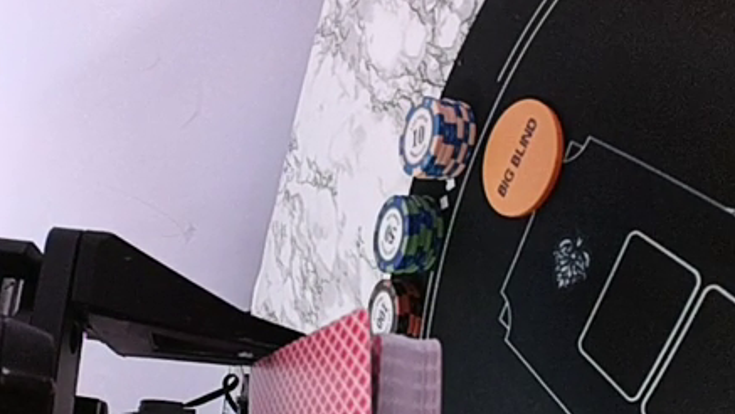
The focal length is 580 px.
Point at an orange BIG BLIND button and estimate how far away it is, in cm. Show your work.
Position in the image: (523, 153)
Edges: (504, 215), (541, 103)
Size in the image = sqrt((541 - 504)**2 + (215 - 103)**2) = 118 px
Real size ~ 4.8 cm
Depth = focal length * real size / size in the image = 580 * 4.8 / 118 = 23.6 cm
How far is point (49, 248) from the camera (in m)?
0.129
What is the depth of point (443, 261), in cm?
28.1
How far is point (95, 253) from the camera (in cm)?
13.2
